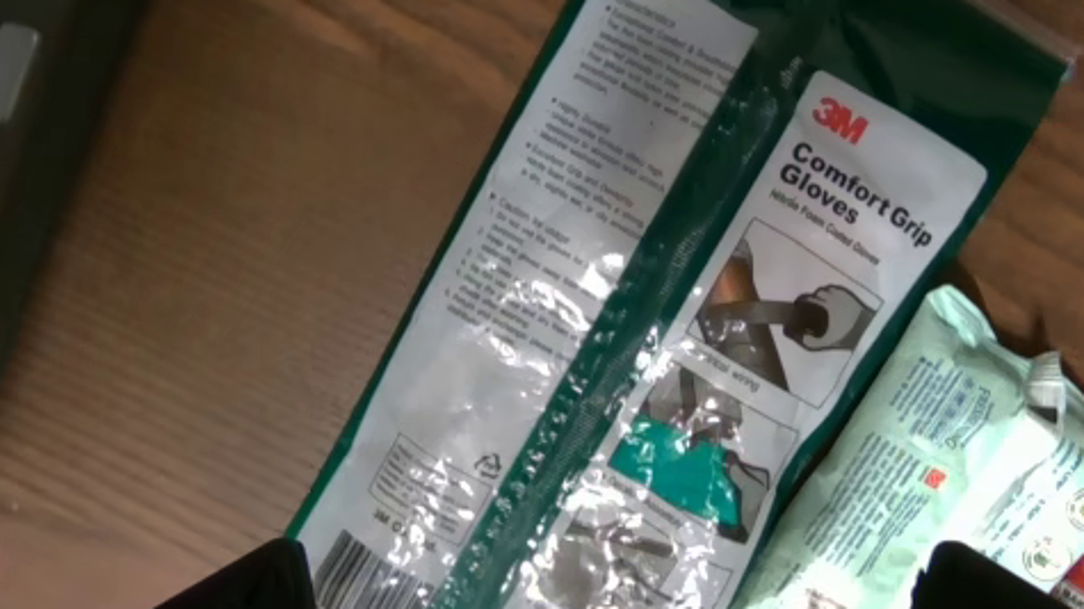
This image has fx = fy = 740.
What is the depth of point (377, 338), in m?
0.24
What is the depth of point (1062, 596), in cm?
21.6
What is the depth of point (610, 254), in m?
0.22
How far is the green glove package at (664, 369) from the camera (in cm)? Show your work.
True size ≈ 12.8 cm
Edges: (448, 235), (806, 458)
Size in the image = √((806 − 448)² + (458 − 235)²) = 422 px
Depth = focal length × true size / size in the image = 740 × 12.8 / 422 = 22.4 cm
